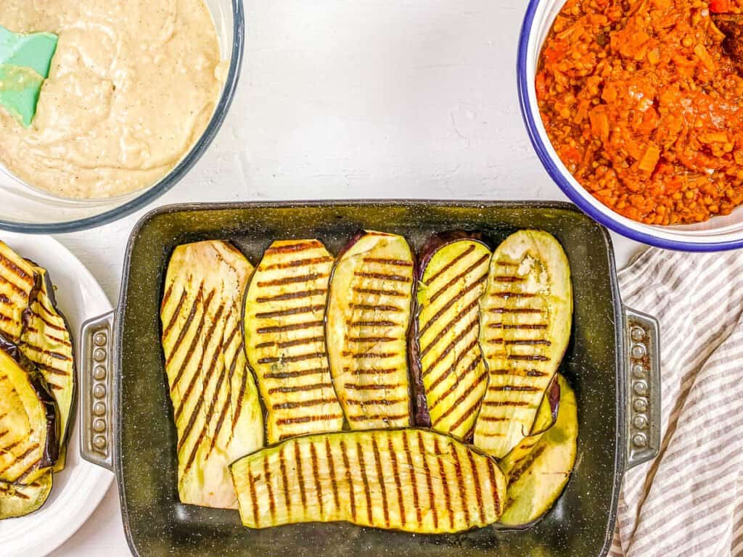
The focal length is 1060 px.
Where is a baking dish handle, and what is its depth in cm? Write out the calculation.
Location: (642, 386)
Edges: (641, 312), (643, 462)
Apparent size = √((643 − 641)² + (462 − 312)²) = 150 px
Physical size ≈ 10.0 cm
Distance from the camera = focal length × physical size / apparent size = 1060 × 10.0 / 150 = 70.7 cm
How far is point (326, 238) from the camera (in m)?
0.771
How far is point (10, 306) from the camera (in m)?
0.748
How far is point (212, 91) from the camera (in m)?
0.675
